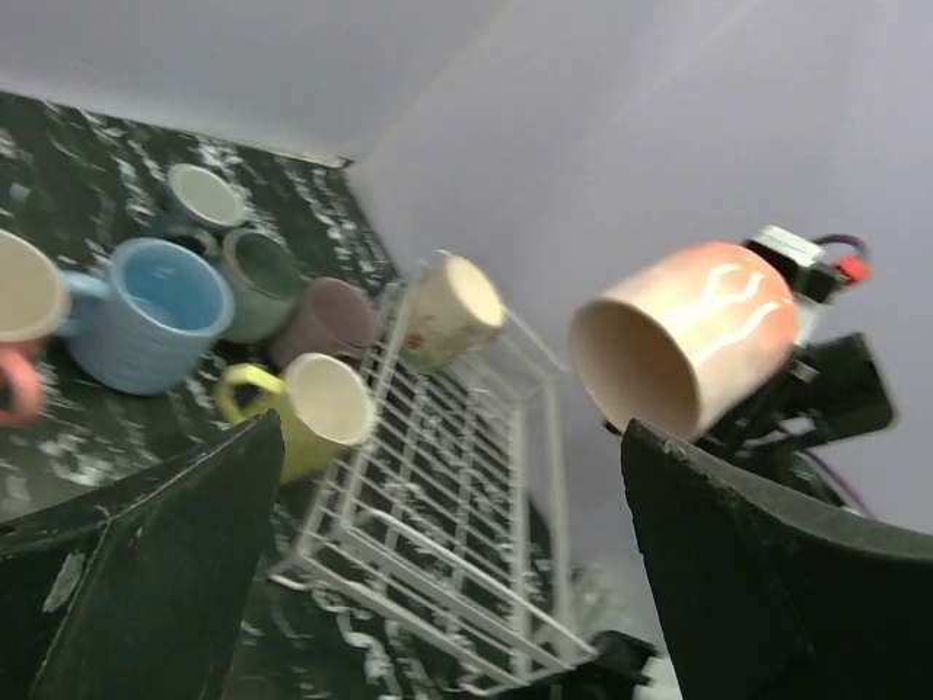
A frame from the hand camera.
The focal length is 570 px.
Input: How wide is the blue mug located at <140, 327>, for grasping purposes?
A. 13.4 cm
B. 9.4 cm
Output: B
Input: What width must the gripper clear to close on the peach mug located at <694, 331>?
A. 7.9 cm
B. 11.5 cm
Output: A
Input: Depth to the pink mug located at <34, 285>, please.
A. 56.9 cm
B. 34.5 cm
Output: B
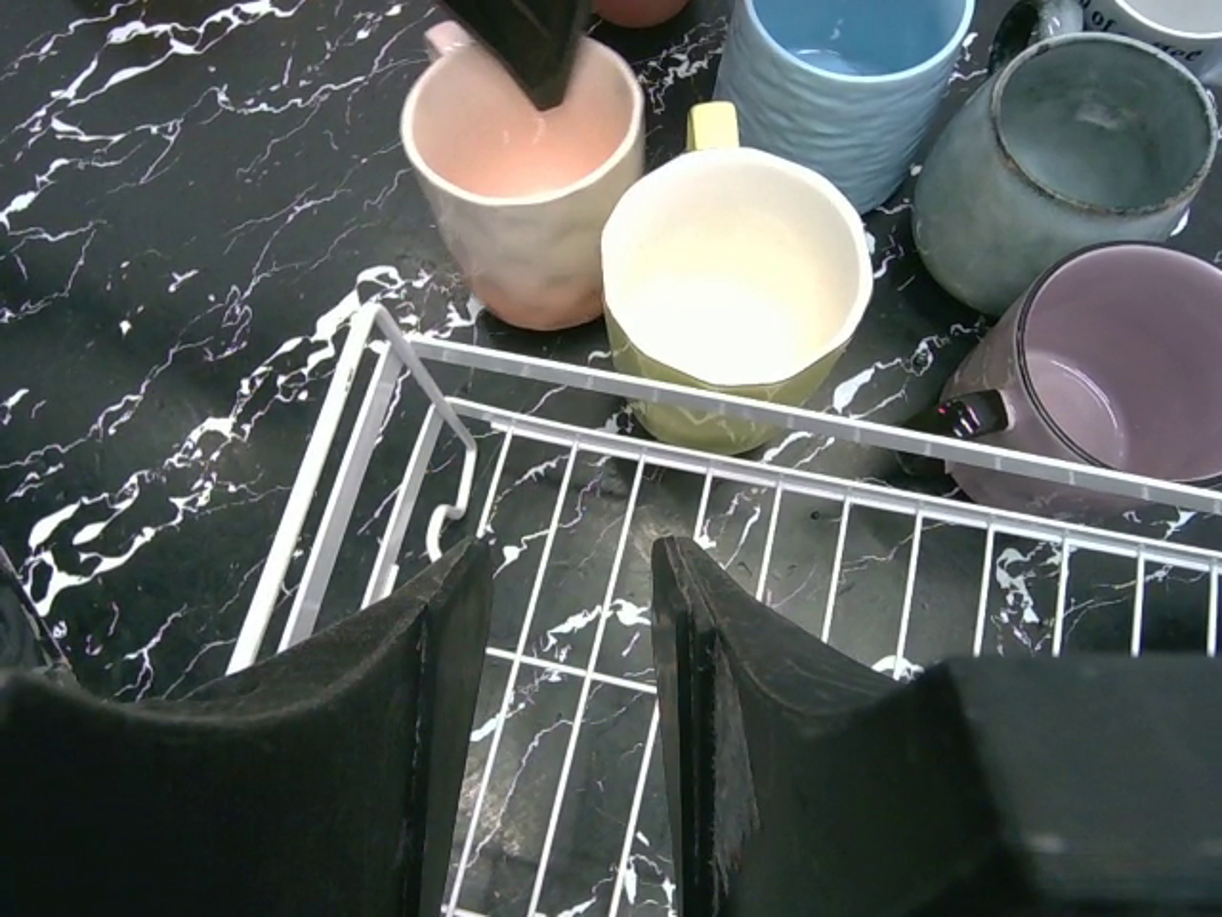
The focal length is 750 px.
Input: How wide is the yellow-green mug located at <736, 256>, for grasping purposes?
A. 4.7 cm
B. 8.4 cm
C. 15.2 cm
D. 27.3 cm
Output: B
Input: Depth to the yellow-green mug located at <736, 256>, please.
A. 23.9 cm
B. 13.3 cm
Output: A
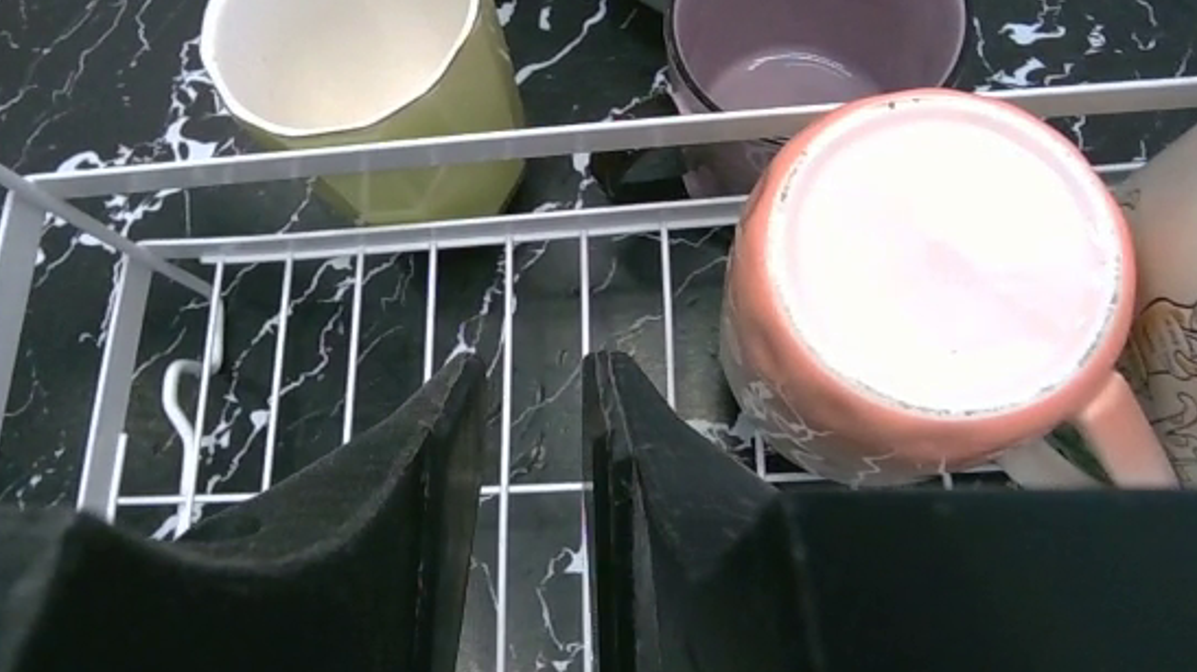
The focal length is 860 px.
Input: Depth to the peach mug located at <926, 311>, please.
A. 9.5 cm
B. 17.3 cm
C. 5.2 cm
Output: B
